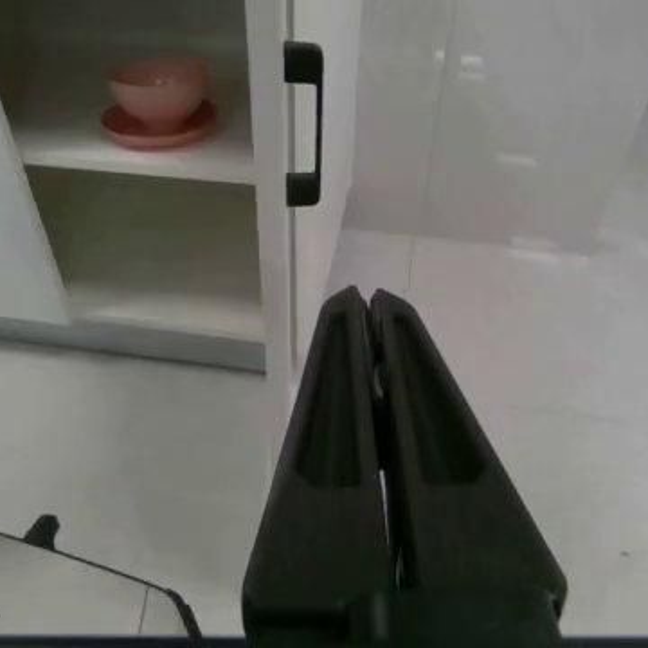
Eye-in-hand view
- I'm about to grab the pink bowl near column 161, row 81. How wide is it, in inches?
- ~4.9 in
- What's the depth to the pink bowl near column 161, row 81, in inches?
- ~32.8 in
